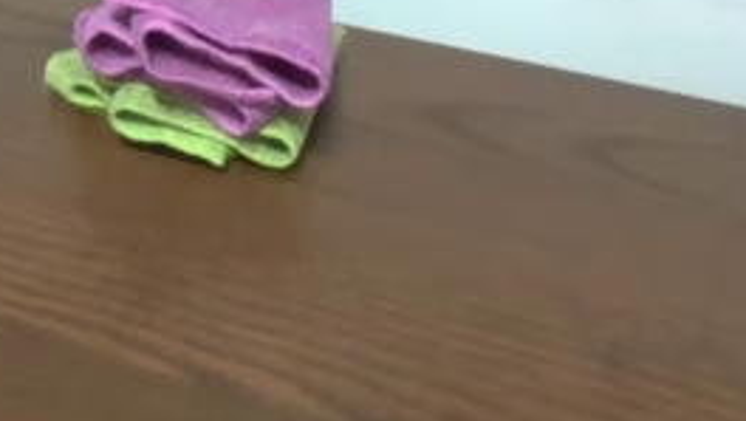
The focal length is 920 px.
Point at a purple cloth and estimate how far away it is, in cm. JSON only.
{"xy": [213, 24], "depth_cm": 43.6}
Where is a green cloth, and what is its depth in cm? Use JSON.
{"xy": [156, 120], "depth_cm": 45.1}
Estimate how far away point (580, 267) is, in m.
0.420
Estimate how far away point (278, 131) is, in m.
0.448
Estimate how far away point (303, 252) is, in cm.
40.9
